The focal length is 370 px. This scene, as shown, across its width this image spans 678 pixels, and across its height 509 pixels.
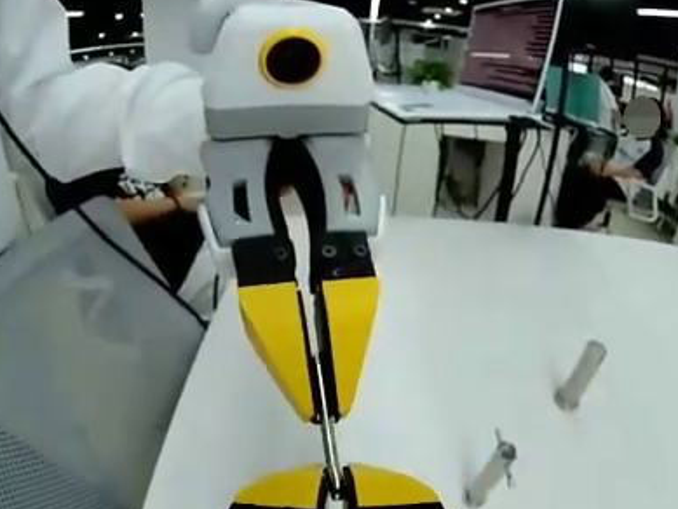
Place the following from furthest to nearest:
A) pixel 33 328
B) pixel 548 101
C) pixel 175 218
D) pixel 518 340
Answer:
pixel 548 101, pixel 175 218, pixel 518 340, pixel 33 328

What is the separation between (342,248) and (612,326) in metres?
0.397

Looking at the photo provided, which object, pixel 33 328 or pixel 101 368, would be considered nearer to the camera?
pixel 33 328

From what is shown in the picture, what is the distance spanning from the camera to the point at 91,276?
0.820 ft

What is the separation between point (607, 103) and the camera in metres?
2.715

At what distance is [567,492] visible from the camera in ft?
0.618

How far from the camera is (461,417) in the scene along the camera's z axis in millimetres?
258

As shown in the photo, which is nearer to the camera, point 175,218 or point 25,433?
point 25,433

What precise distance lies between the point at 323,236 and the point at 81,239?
228 millimetres

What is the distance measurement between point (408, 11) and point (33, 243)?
18.975 feet

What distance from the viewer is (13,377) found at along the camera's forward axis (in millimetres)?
164

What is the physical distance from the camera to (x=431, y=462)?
0.223 m

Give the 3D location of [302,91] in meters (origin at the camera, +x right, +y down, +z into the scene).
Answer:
(-0.015, -0.071, 0.148)

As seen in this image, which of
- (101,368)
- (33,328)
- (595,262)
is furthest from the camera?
(595,262)

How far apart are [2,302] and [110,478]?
0.153m

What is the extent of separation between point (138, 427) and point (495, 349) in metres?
0.327

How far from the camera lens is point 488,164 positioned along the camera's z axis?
7.244 feet

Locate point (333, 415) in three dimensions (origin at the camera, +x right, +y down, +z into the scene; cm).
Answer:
(-0.1, 5.1, 11.0)

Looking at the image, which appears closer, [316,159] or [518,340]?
[316,159]

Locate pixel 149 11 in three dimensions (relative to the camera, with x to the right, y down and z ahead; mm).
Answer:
(-2278, -3177, 3467)

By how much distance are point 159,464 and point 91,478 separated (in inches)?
2.26

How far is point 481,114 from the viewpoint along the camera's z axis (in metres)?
0.544

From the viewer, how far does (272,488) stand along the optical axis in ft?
0.272
